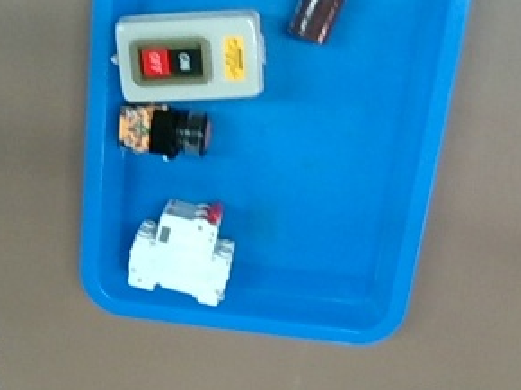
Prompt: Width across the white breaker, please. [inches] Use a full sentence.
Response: The span of the white breaker from edge to edge is 3.1 inches.

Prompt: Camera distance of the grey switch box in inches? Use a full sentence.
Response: The range from the camera to the grey switch box is 18.8 inches.

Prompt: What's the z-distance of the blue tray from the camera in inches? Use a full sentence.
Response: The blue tray is at a depth of 20.9 inches.

